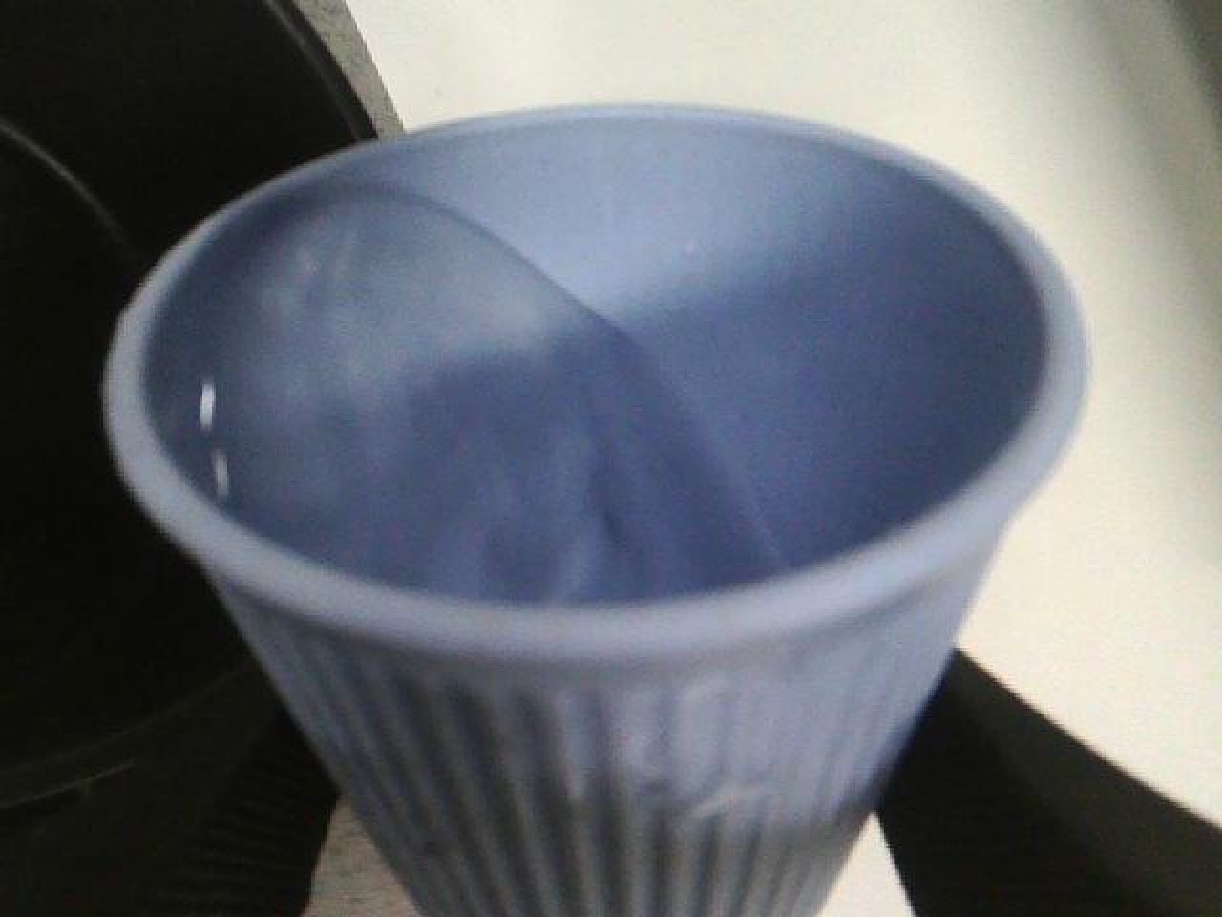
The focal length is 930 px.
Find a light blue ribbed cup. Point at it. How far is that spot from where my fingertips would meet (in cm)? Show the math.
Where the fingertips would meet: at (623, 692), depth ≈ 11.7 cm
Light blue ribbed cup: at (613, 707), depth ≈ 5.9 cm
Ahead = object depth − fingertip depth = 5.9 − 11.7 = -5.8 cm
Right of the fingertips ≈ -0.1 cm
Down from the fingertips ≈ -1.5 cm
Straight-line distance = √(ahead² + right² + down²) = √((-5.8)² + (-0.1)² + (-1.5)²) = 6.0 cm
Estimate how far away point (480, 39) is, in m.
0.404
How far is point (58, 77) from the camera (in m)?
0.228
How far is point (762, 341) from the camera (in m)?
0.127
